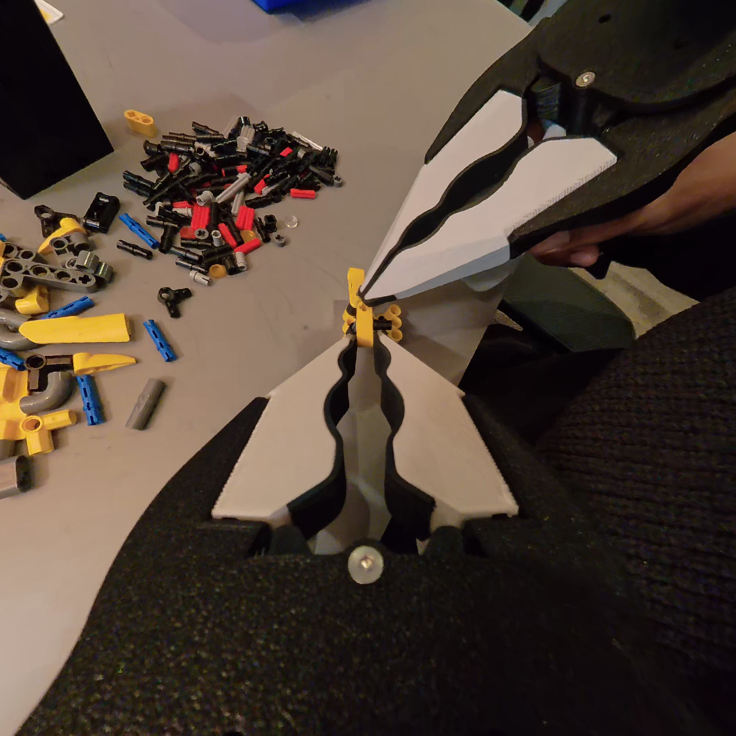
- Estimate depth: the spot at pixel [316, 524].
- approx. 73 millimetres
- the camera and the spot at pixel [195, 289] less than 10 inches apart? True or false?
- true
